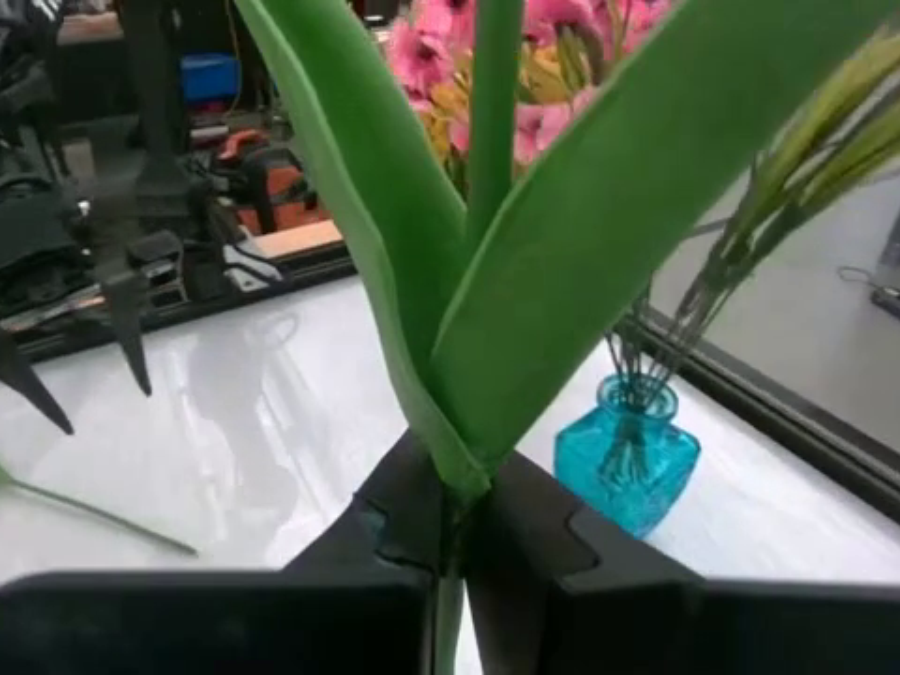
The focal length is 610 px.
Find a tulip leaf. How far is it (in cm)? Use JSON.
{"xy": [704, 94], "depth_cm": 6.7}
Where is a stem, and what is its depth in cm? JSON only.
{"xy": [25, 486], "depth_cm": 48.9}
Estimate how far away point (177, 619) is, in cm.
3.5
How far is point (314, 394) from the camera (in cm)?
57.5
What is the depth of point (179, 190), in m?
0.62
